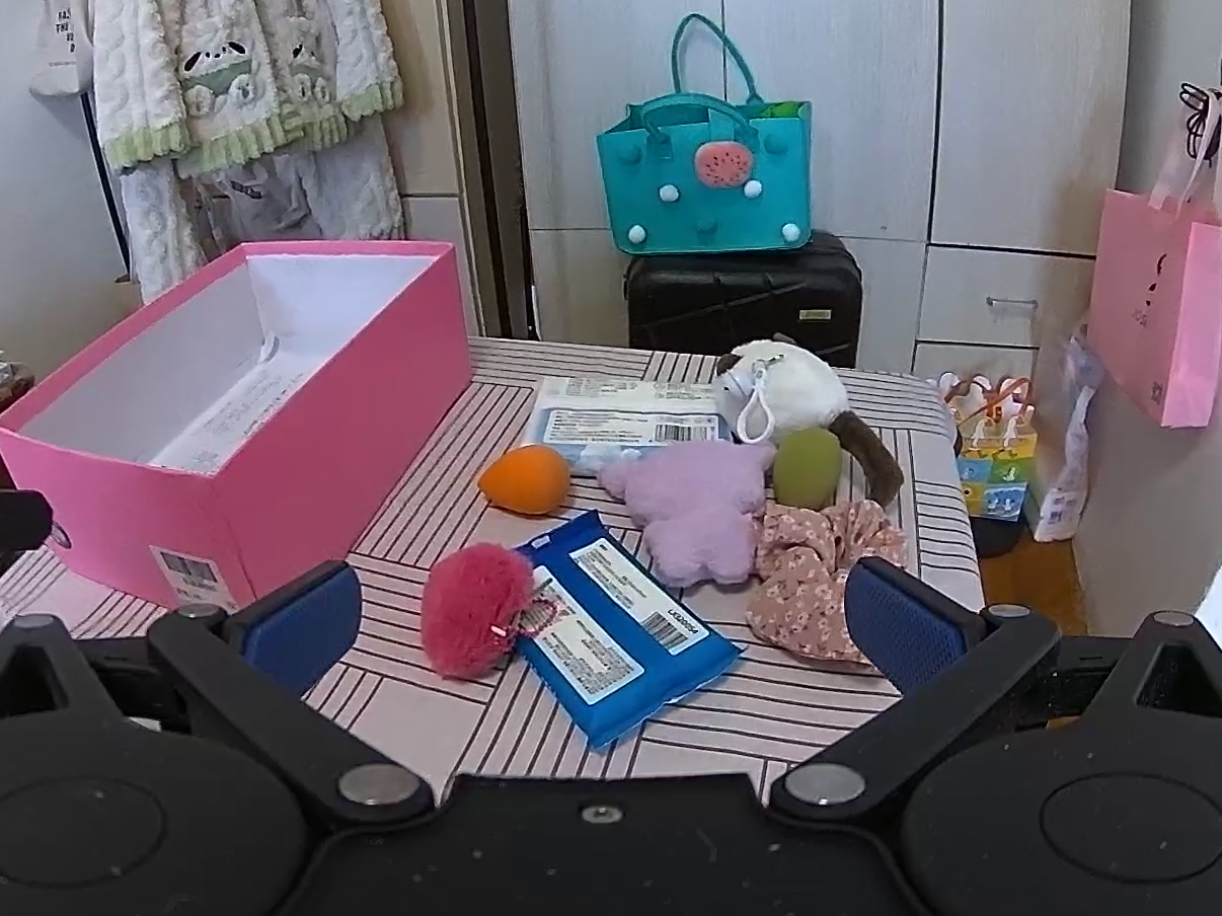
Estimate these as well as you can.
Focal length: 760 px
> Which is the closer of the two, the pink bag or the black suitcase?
The pink bag.
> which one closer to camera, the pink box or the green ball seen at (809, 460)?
The pink box.
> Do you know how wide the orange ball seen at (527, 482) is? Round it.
5 cm.
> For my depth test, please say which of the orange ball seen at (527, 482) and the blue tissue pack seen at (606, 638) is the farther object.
The orange ball.
